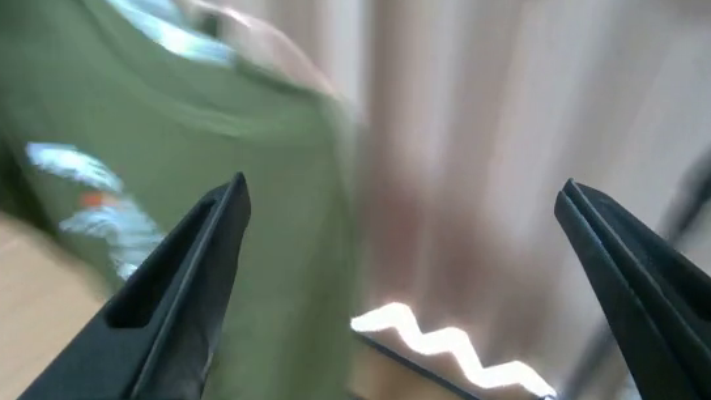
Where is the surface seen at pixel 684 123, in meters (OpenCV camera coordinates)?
(0.444, -0.104, 0.544)

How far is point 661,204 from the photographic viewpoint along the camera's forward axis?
616 mm

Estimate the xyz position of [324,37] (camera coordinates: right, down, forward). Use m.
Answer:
(-0.051, -0.281, 0.740)

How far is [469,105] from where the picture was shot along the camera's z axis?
68.6 centimetres

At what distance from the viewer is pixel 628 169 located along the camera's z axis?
24.19 inches

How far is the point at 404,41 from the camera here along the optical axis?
67.1 centimetres

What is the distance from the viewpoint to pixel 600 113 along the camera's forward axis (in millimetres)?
596

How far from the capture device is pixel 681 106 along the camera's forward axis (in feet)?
1.756

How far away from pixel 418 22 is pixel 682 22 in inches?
13.47

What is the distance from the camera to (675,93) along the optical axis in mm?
532

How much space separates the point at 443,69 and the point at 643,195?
0.367m

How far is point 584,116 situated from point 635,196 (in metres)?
0.152

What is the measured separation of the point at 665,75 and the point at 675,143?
0.100 meters

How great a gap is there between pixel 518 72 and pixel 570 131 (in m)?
0.123

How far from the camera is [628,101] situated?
568 mm

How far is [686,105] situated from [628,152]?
0.313 feet

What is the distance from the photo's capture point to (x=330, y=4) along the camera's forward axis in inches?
27.71

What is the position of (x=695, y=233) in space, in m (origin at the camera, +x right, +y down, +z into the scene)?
(0.526, 0.051, 0.616)
